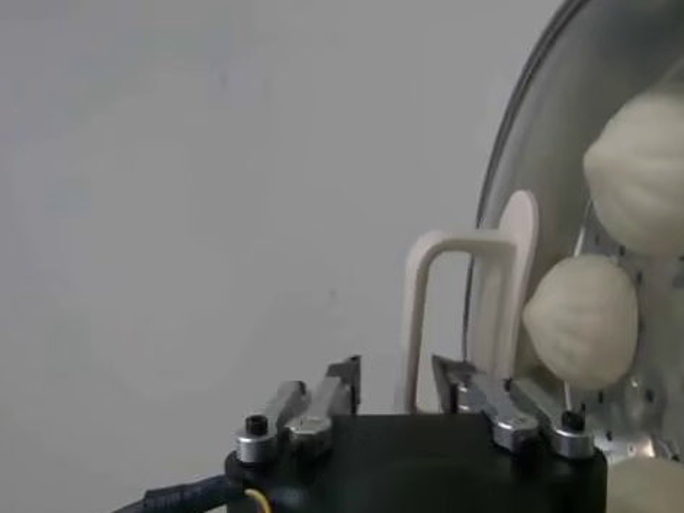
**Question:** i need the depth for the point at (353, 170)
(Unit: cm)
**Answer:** approx. 53.9 cm

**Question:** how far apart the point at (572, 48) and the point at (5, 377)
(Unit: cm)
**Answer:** approx. 67.7 cm

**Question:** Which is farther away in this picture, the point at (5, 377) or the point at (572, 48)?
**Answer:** the point at (5, 377)

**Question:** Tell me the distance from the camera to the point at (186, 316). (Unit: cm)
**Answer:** approx. 57.4 cm

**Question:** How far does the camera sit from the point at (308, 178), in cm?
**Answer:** approx. 54.2 cm

